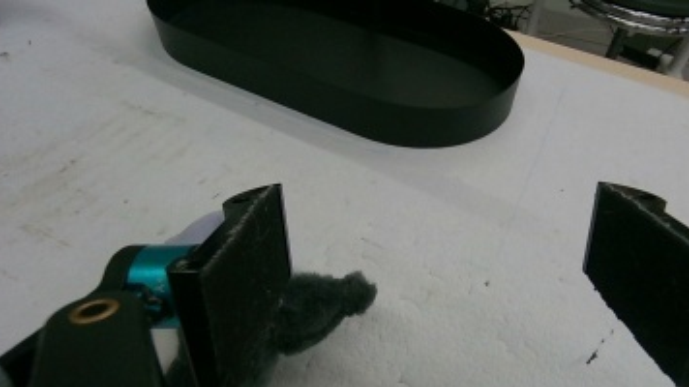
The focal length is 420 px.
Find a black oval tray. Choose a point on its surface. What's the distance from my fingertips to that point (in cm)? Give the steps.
Where the fingertips would meet: pixel (437, 256), depth ≈ 11.2 cm
Black oval tray: pixel (399, 70), depth ≈ 32.6 cm
Forward = object depth − fingertip depth = 32.6 − 11.2 = 21.4 cm
Right of the fingertips ≈ -1.2 cm
Down from the fingertips ≈ -13.1 cm
Total distance = √(forward² + right² + down²) = √(21.4² + (-1.2)² + (-13.1)²) = 25.1 cm
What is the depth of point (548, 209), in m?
0.239
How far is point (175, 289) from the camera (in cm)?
7.3
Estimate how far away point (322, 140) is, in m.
0.263
